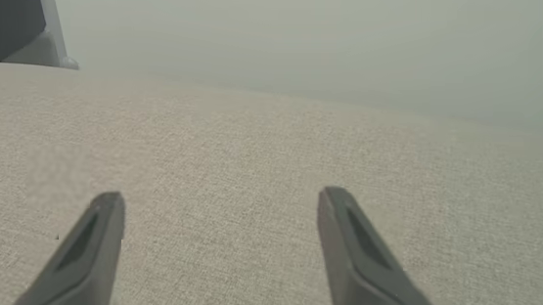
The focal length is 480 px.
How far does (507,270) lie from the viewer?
27.0cm

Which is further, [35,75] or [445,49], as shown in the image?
[445,49]

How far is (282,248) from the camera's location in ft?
0.910

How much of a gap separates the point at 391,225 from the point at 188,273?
0.125 m

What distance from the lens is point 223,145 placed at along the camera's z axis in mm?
381

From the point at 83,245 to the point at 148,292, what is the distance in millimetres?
173

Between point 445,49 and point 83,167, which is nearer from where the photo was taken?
point 83,167

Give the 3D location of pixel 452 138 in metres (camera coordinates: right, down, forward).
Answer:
(0.144, -0.011, 0.408)

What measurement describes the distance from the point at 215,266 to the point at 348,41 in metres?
0.556

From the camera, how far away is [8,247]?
27.4 centimetres

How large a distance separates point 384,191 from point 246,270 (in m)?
0.118

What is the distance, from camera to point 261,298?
24.7 centimetres

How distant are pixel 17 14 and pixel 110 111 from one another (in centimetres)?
166.4

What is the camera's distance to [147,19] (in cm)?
84.7

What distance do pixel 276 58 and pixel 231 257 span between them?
0.575m

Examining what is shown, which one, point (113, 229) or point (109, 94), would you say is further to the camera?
point (109, 94)

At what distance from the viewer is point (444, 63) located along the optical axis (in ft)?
2.360

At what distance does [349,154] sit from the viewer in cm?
37.3

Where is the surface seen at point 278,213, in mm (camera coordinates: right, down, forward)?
(3, 39, 305)

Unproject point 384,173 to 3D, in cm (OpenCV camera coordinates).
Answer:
(7.8, 1.5, 35.1)

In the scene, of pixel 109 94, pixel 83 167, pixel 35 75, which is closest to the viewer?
pixel 83 167

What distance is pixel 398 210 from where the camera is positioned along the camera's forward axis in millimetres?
312

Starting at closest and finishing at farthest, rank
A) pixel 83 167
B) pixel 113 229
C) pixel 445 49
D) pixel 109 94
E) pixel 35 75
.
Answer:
pixel 113 229 → pixel 83 167 → pixel 109 94 → pixel 35 75 → pixel 445 49
